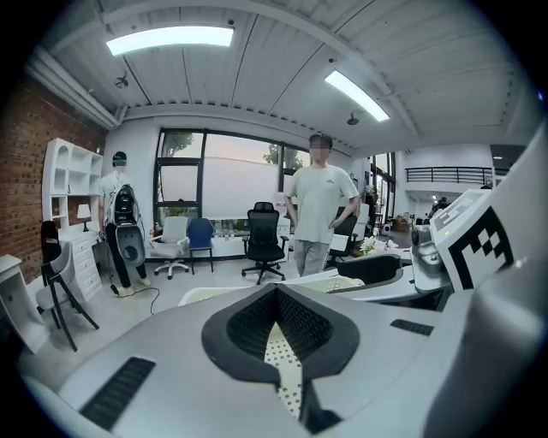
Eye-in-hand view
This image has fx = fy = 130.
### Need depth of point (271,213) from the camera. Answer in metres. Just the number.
2.06

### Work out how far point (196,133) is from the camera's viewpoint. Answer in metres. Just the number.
2.07

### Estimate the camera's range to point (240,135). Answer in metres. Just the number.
2.38

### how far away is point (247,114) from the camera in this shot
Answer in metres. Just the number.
2.01

